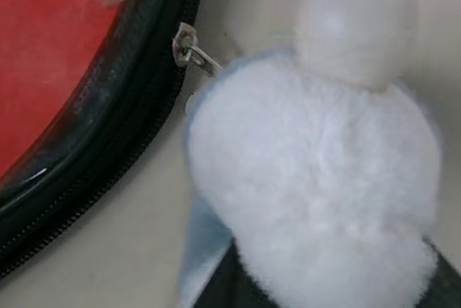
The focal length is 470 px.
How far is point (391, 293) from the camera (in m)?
0.063
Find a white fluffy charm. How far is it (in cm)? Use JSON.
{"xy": [313, 148], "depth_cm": 6.6}
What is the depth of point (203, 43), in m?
0.150
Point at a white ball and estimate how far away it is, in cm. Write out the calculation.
Position in the image: (358, 17)
Endpoints: (302, 2), (415, 39)
Apparent size = √((415 − 302)² + (39 − 2)²) = 119 px
True size ≈ 1.8 cm
Depth = focal length × true size ÷ apparent size = 470 × 1.8 ÷ 119 = 7.1 cm
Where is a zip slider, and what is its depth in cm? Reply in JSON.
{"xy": [187, 51], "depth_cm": 14.0}
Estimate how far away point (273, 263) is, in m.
0.065
